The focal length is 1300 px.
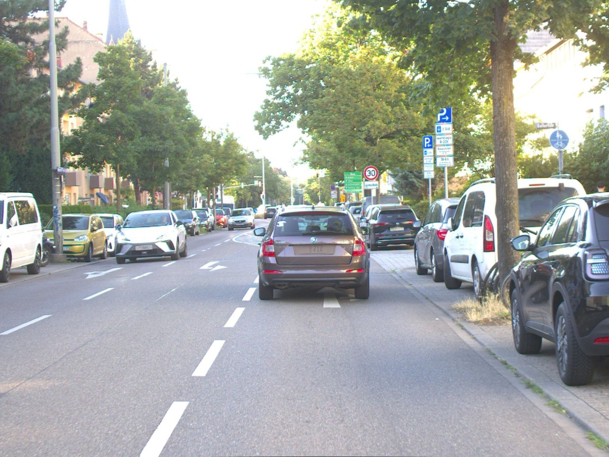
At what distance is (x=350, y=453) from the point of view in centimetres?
794

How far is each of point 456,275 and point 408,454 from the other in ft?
46.1

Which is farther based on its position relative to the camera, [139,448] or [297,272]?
[297,272]

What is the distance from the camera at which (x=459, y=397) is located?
1036 centimetres

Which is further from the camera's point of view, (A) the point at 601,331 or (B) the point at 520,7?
(B) the point at 520,7

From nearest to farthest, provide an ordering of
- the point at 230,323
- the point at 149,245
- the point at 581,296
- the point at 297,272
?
1. the point at 581,296
2. the point at 230,323
3. the point at 297,272
4. the point at 149,245

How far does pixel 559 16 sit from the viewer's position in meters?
15.4

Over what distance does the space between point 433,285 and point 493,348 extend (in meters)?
9.90

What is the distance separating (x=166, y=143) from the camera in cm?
6064

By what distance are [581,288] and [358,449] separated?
9.45 feet

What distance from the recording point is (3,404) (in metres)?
9.85

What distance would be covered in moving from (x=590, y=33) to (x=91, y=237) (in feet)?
79.8

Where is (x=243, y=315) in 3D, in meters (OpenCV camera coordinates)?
(-0.83, 1.17, 17.71)

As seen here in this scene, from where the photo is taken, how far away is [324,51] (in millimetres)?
58915

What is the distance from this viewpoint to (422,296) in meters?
21.1

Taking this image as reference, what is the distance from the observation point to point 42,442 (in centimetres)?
833

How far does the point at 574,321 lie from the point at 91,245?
30.6 m

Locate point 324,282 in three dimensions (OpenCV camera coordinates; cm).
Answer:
(30, 78, 1909)

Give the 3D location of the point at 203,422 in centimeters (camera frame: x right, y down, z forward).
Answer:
(-71, 135, 916)

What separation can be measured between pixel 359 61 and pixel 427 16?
46543 mm

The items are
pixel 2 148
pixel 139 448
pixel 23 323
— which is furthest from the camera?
pixel 2 148

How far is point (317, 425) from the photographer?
895 centimetres

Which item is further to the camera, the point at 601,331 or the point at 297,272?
the point at 297,272
